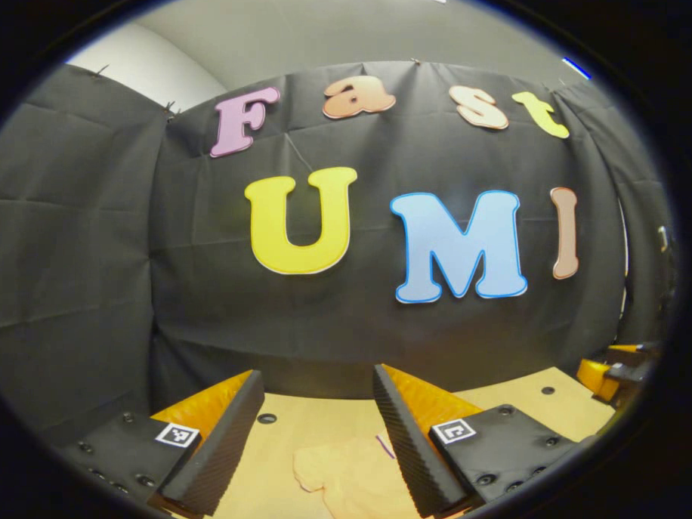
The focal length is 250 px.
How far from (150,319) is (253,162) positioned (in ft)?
2.99

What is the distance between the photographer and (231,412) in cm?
8.3

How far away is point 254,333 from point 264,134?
0.91m

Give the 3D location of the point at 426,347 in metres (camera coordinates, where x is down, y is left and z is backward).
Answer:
(0.293, -0.247, -0.649)

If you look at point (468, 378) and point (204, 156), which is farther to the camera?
point (204, 156)

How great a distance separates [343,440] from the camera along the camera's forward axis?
1.523 feet

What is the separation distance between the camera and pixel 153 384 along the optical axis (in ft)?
2.18

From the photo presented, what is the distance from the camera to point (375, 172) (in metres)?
0.74

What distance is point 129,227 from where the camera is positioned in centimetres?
76.2

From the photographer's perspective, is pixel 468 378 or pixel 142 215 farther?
pixel 142 215

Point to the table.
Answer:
[528, 402]

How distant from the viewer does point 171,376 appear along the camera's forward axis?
76.8cm

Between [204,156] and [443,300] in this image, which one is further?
[204,156]

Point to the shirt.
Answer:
(354, 481)

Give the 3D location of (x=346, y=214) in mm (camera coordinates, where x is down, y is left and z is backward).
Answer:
(-160, -3, -737)

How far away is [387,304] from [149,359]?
1.03 meters

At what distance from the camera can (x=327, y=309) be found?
0.71 meters

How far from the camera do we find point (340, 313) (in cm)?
70.2

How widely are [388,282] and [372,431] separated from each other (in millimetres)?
494
